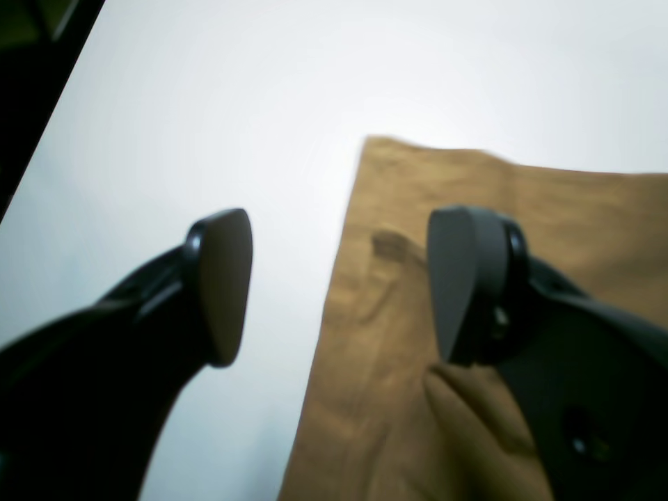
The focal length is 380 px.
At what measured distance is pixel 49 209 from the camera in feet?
1.10

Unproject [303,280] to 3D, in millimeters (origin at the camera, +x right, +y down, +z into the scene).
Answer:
(-18, 18, 227)

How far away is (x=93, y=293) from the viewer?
27.9 cm

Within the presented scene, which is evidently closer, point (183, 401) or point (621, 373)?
point (621, 373)

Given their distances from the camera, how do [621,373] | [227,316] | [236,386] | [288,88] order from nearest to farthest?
[621,373] < [227,316] < [236,386] < [288,88]

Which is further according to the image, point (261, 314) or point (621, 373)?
point (261, 314)

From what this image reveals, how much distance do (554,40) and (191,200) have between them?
27.1 centimetres

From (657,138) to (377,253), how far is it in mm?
163

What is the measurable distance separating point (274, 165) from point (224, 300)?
0.642 feet

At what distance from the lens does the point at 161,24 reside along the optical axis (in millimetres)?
393

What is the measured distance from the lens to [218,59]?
34.0 cm

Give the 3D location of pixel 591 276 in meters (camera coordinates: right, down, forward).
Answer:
(0.127, 0.013, 0.180)

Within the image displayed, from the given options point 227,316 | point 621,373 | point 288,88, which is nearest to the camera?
point 621,373

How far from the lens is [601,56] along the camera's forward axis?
8.87 inches

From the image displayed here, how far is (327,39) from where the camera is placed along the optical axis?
306 mm

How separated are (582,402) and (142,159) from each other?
1.122 ft

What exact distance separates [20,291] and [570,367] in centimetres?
37.6

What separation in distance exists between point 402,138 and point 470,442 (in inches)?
7.05

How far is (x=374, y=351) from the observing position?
0.20 metres

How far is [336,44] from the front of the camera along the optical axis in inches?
11.84

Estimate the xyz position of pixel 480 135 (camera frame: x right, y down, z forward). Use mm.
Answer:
(90, -71, 229)

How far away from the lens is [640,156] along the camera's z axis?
0.639 feet

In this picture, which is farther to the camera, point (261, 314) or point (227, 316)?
point (261, 314)
